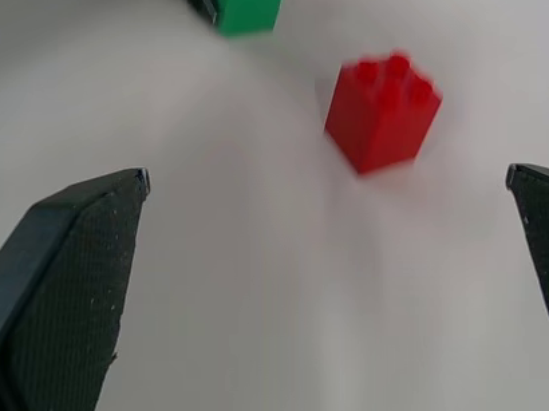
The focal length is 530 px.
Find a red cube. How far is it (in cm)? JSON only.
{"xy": [384, 106], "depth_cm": 20.3}
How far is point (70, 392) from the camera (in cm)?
6.8
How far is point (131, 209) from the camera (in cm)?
9.6
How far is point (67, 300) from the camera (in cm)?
6.8
